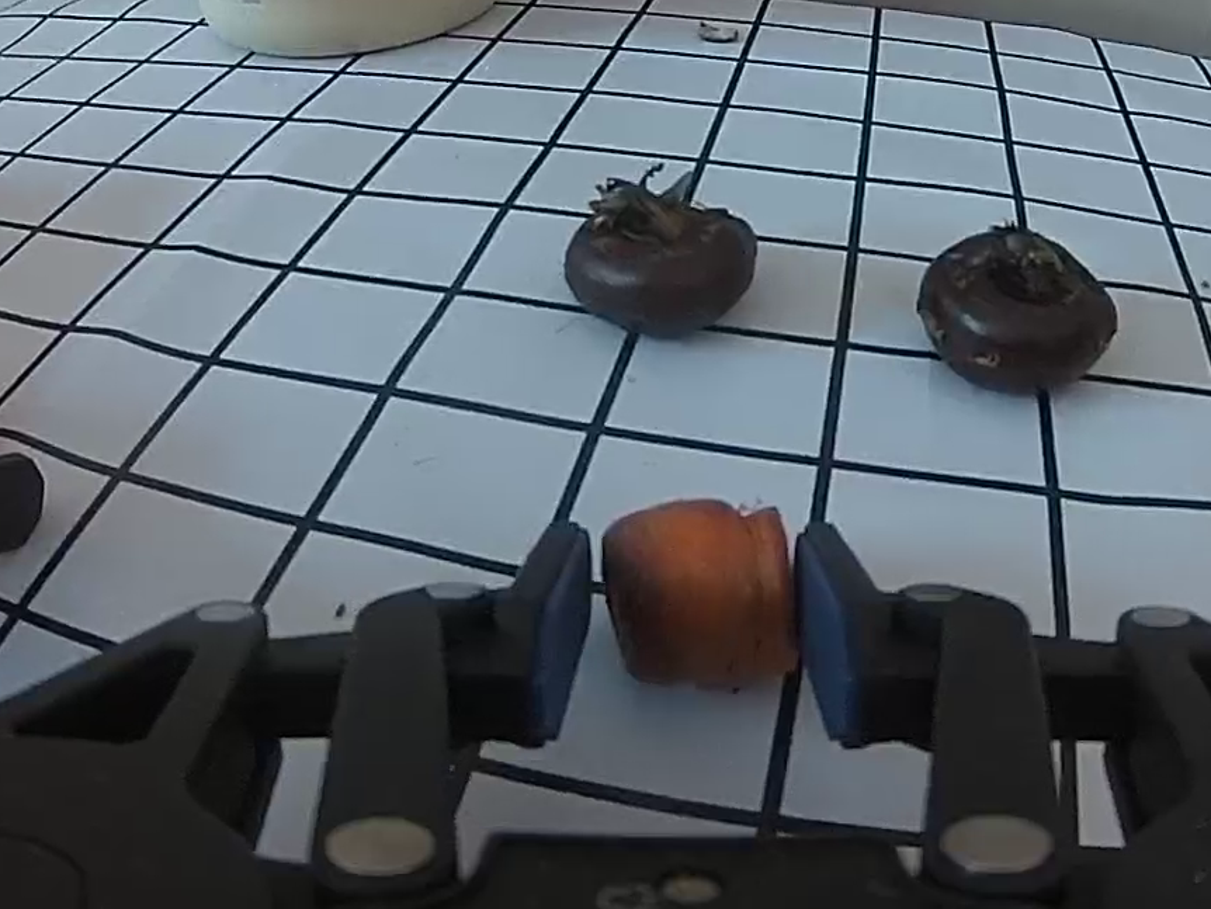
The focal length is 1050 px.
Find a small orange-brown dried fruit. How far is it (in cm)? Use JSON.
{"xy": [698, 590], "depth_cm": 13.4}
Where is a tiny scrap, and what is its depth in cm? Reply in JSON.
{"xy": [715, 31], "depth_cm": 39.9}
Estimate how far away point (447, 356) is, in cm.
23.4
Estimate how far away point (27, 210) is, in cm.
28.3
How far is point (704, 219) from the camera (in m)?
0.238
